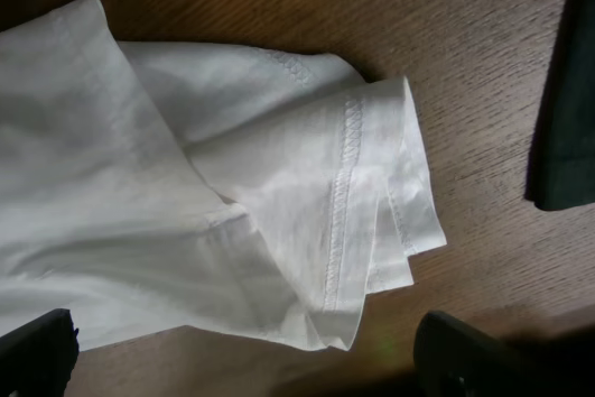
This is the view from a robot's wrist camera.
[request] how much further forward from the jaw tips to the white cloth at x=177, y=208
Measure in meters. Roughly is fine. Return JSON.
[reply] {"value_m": 0.08}
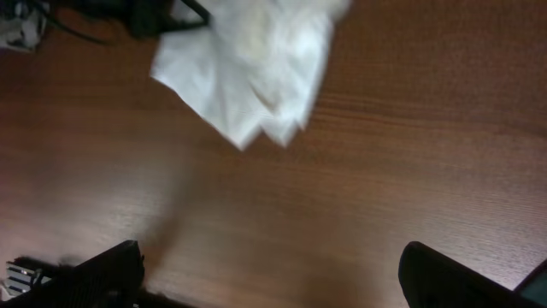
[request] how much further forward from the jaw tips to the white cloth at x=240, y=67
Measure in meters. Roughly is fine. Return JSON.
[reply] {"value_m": 0.32}
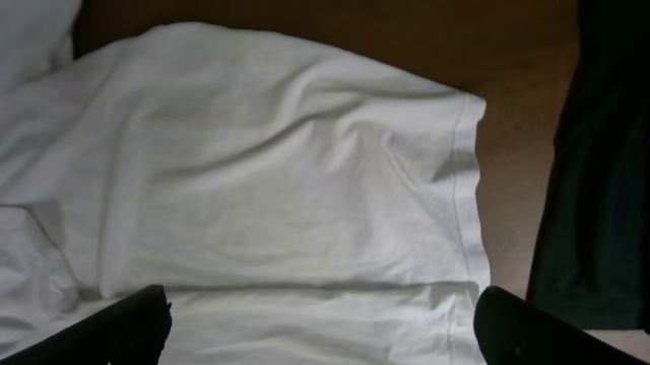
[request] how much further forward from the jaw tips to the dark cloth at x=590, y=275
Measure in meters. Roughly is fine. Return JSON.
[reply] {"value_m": 0.16}
